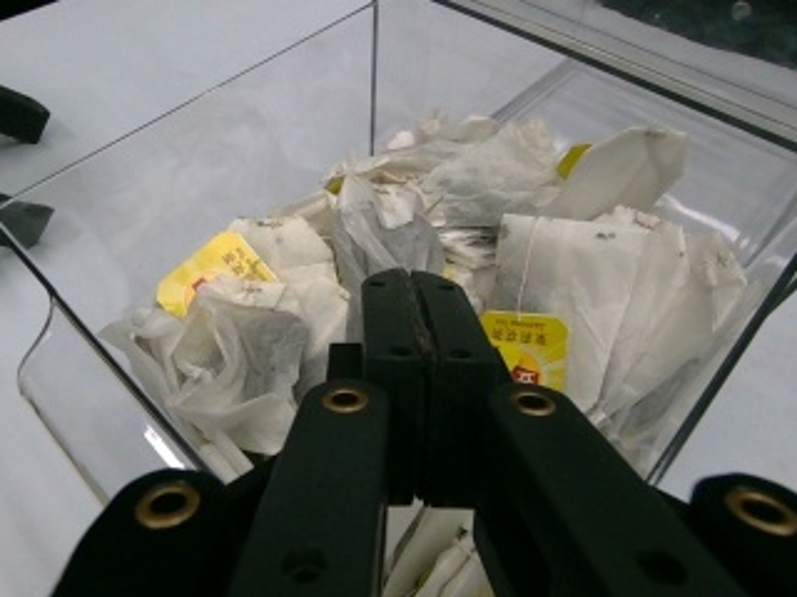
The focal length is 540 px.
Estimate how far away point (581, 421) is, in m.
0.068
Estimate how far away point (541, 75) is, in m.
0.328
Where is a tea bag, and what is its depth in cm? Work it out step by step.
Location: (566, 262)
Opposite edges: (493, 295), (620, 321)
Apparent size = sqrt((620 - 493)^2 + (321 - 295)^2) = 130 px
Physical size: about 3.6 cm
Distance = focal length * physical size / apparent size = 540 * 3.6 / 130 = 15.0 cm
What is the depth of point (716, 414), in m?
0.201
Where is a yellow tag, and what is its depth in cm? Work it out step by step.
Location: (225, 254)
Opposite edges: (157, 290), (255, 253)
Apparent size = sqrt((255 - 157)^2 + (290 - 253)^2) = 105 px
Physical size: about 3.1 cm
Distance = focal length * physical size / apparent size = 540 * 3.1 / 105 = 15.9 cm
